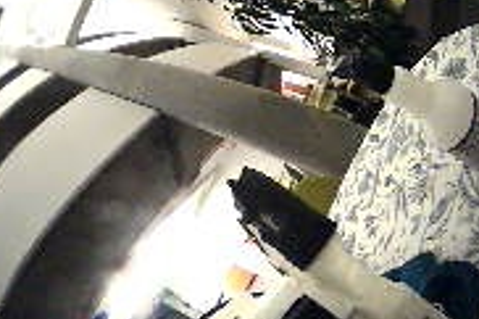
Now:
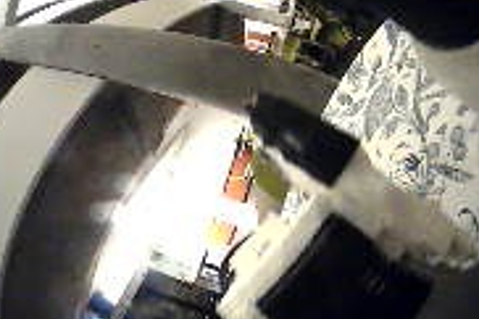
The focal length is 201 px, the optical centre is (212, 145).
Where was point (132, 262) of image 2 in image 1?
[145, 291]
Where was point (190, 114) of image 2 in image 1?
[225, 156]
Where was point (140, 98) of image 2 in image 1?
[184, 134]
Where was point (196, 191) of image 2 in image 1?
[219, 232]
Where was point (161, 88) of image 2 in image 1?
[209, 126]
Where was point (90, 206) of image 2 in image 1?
[120, 226]
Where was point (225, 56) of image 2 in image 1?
[265, 104]
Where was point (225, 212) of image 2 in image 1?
[245, 259]
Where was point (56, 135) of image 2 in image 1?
[107, 153]
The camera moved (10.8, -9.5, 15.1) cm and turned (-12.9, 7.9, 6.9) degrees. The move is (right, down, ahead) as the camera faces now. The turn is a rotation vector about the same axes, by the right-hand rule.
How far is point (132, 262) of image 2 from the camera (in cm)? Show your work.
Same point in image 1: (145, 291)
Lens distortion: too large to triangulate
Depth by eye ~ 361.4 cm
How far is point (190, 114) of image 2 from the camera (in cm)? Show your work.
Same point in image 1: (225, 156)
Lens distortion: small
With the camera's turn undone = (225, 156) rotated by (12.9, -7.9, -6.9) degrees = (196, 110)
Disparity in x = 196 - 190 = 6 px, too small to triangulate
Depth by eye ~ 544.6 cm
